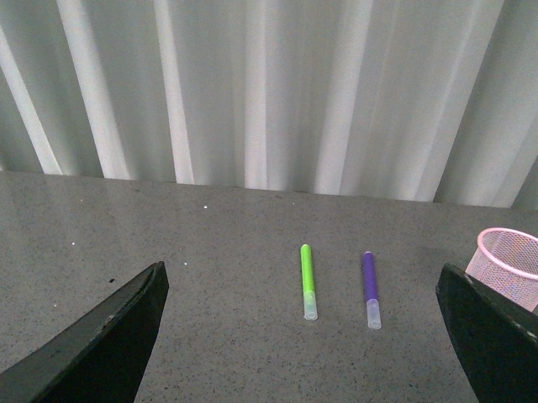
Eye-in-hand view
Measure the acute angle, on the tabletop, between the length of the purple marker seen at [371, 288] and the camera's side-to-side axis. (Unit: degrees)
about 80 deg
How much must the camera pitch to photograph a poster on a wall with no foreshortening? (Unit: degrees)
about 30 deg
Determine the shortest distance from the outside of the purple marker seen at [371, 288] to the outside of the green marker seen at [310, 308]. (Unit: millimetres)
about 64 millimetres
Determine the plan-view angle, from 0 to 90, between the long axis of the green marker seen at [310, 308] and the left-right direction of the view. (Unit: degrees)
about 88 deg
